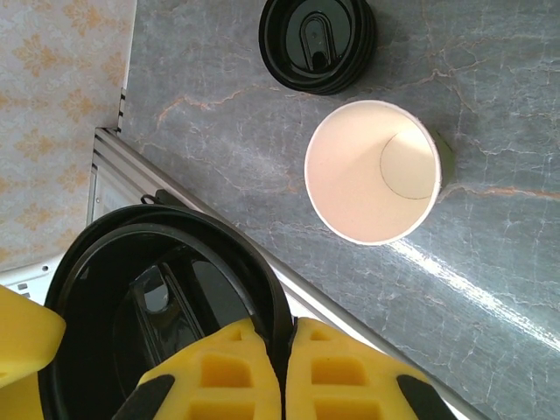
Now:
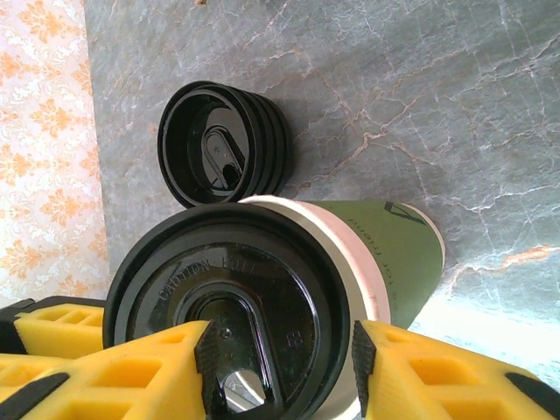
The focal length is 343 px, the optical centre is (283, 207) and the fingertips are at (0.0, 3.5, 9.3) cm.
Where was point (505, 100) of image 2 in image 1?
[545, 87]
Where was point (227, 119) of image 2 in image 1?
[332, 11]
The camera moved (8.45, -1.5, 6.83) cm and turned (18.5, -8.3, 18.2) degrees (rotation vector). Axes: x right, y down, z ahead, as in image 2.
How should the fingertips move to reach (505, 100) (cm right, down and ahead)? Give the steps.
Same point in image 1: (545, 87)
Lens distortion: small
Corrected for the turn = (545, 87) rotated by (-18.5, 8.3, -18.2) degrees = (564, 111)
Parallax in x = 564 - 505 = 59 px
Pixels from centre = 564 - 283 = 281 px
Depth = (focal length × move right - pixels from centre × move ahead) / parallax = (343 × 8.45 - 281 × 6.83) / 59 = (2898.35 - 1919.23) / 59 = 979.12 / 59 = 16.6 cm
Right of the camera ≈ 10.9 cm
Down from the camera ≈ -5.2 cm
From the fingertips = (right, down, depth) - fingertips = (10.9, -5.2, 16.6) - (0.0, 3.5, 9.3) = (10.9, -8.7, 7.3) cm
Would the fingertips close on that exact spot? no
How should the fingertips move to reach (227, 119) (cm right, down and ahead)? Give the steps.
Same point in image 1: (332, 11)
Lens distortion: small
Corrected for the turn = (332, 11) rotated by (-18.5, 8.3, -18.2) degrees = (333, 123)
Parallax in x = 333 - 227 = 106 px
Pixels from centre = 333 - 283 = 50 px
Depth = (focal length × move right - pixels from centre × move ahead) / parallax = (343 × 8.45 - 50 × 6.83) / 106 = (2898.35 - 341.5) / 106 = 2556.85 / 106 = 24.1 cm
Right of the camera = (x - centre x) × depth / focal length = (227 - 283) × 24.1 / 343 = -3.9 cm
Down from the camera = (y - centre y) × depth / focal length = (119 - 207) × 24.1 / 343 = -6.2 cm
From the fingertips = (right, down, depth) - fingertips = (-3.9, -6.2, 24.1) - (0.0, 3.5, 9.3) = (-3.9, -9.7, 14.8) cm
Would the fingertips close on that exact spot? no
